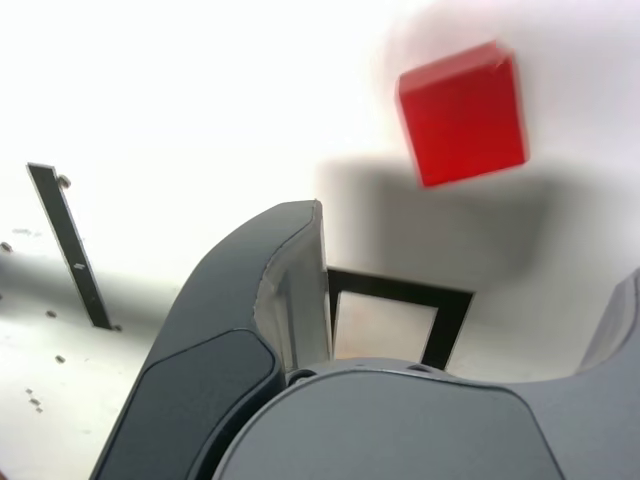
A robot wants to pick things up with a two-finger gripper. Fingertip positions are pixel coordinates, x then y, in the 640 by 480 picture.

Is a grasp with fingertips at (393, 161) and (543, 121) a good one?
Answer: Yes

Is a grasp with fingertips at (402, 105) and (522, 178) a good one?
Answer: No

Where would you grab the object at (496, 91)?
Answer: [[386, 130], [536, 82]]

